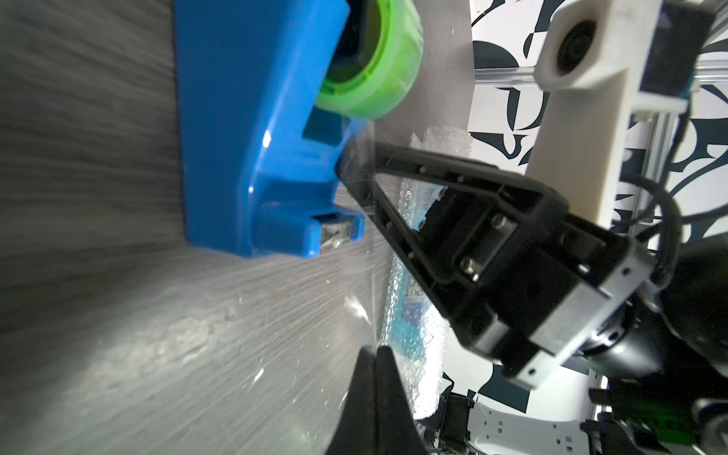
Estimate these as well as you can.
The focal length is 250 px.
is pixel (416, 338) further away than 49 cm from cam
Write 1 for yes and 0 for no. 0
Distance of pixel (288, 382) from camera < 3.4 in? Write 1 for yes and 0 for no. 0
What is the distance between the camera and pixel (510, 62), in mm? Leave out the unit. 680
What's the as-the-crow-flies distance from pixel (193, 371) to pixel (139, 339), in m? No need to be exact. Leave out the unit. 0.03
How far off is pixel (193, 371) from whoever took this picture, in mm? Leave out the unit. 94
